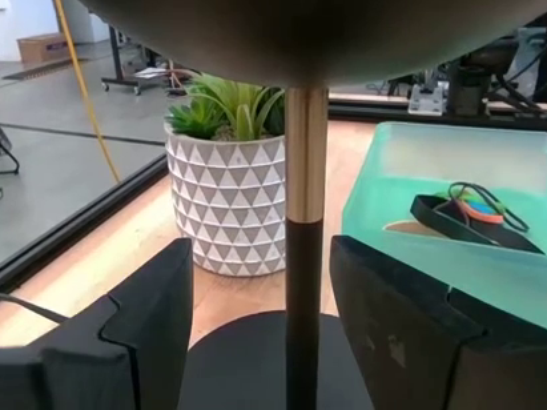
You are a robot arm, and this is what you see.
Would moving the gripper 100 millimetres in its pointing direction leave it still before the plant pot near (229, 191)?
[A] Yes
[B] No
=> [A] Yes
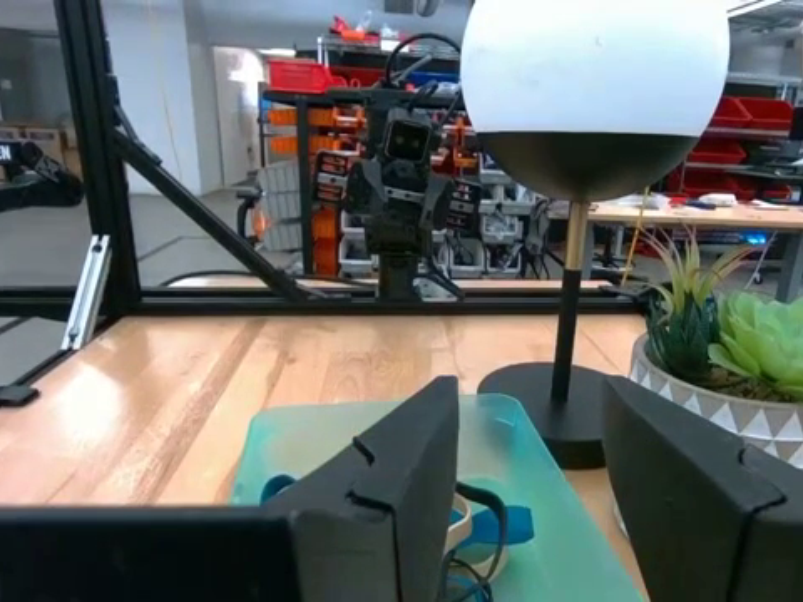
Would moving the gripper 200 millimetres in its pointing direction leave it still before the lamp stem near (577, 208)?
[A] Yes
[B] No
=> [A] Yes
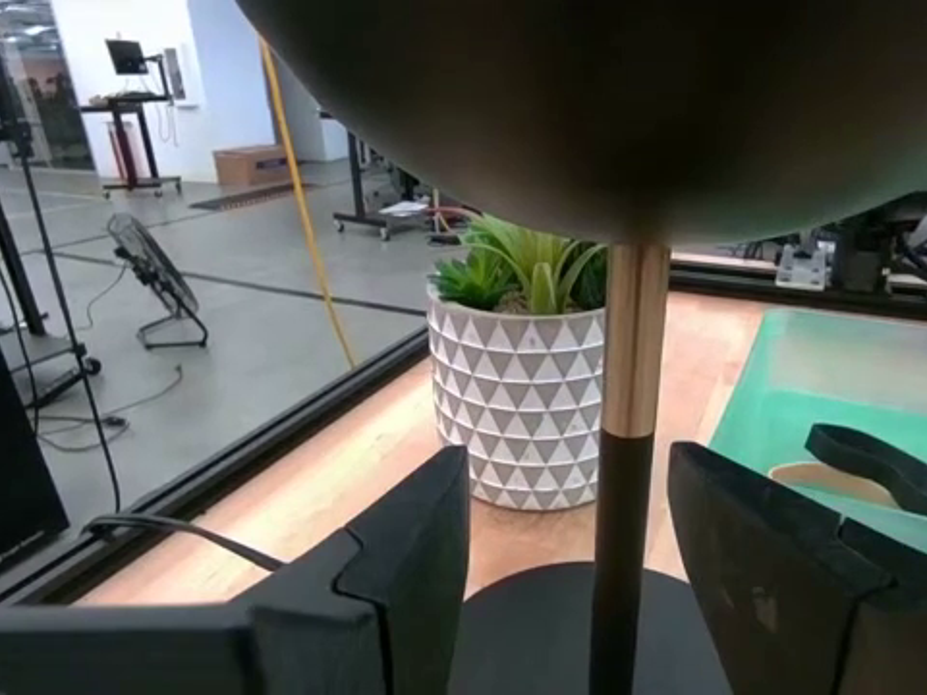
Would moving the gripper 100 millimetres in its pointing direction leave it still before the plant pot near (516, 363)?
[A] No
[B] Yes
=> [B] Yes
